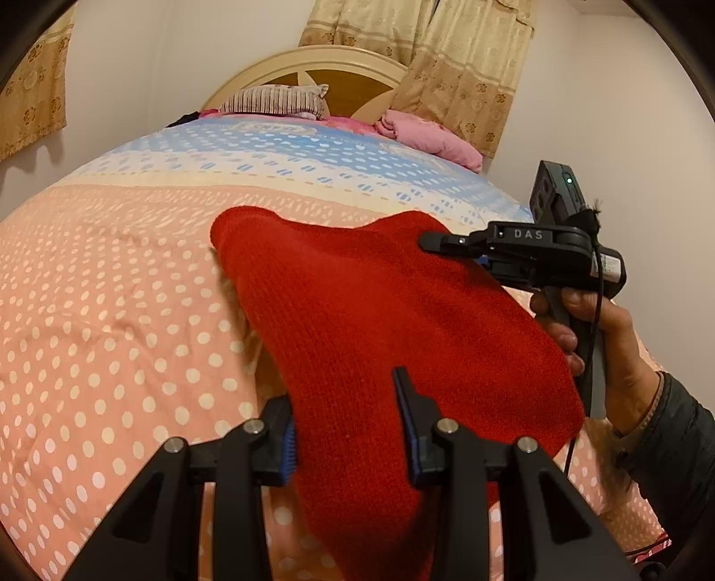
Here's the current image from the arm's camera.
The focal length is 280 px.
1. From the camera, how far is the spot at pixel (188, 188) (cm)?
32.9 centimetres
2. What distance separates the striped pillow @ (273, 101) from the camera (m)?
1.155 metres
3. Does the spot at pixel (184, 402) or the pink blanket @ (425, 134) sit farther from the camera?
the pink blanket @ (425, 134)
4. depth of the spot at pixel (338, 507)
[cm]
7.3 centimetres
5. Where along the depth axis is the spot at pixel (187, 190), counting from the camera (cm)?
32.3 centimetres
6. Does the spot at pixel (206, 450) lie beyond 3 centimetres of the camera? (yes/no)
yes
